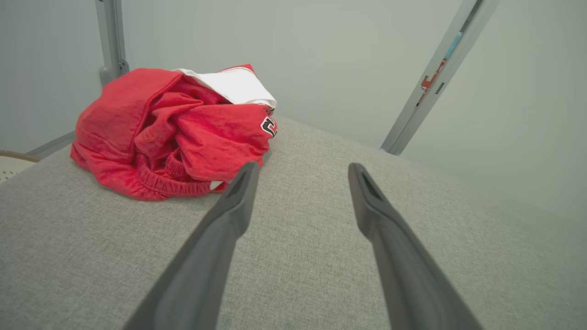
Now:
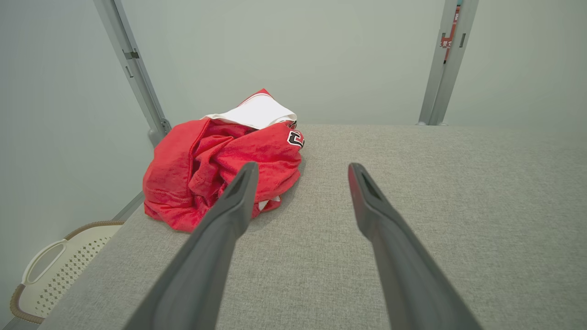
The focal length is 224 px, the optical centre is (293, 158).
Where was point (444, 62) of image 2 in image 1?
[417, 103]
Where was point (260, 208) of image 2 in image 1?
[211, 187]
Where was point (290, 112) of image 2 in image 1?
[271, 98]
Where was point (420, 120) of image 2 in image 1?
[382, 147]
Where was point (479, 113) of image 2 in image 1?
[432, 157]
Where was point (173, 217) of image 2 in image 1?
[104, 170]
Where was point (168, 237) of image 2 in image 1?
[91, 192]
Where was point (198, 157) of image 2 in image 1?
[155, 112]
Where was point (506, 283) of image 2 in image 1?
hidden
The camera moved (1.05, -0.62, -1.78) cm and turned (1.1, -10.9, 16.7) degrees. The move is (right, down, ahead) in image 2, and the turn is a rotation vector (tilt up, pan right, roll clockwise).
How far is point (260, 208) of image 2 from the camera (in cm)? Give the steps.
In image 1: (211, 187)
Lens distortion: small
With the camera's turn undone = (211, 187) rotated by (-1.1, 10.9, -16.7) degrees = (268, 205)
Parallax in x = 268 − 260 = 8 px, too small to triangulate
Estimated depth ≈ 25.1 cm
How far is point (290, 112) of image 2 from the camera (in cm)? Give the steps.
In image 1: (271, 98)
Lens distortion: small
With the camera's turn undone = (271, 98) rotated by (-1.1, 10.9, -16.7) degrees = (298, 106)
Parallax in x = 298 − 290 = 8 px, too small to triangulate
Estimated depth ≈ 31.8 cm
